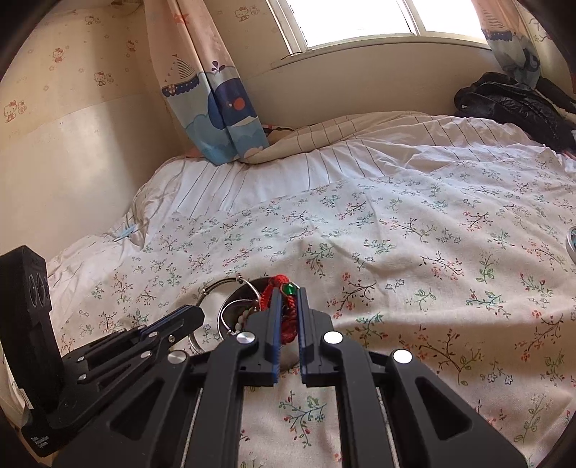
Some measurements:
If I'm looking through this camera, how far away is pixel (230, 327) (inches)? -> 8.9 inches
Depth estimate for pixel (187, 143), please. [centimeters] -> 110.0 centimeters
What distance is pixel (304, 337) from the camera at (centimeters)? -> 7.9 centimeters
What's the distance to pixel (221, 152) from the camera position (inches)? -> 33.7 inches
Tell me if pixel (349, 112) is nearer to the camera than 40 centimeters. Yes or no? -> No
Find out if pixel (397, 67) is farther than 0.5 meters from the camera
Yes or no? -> Yes
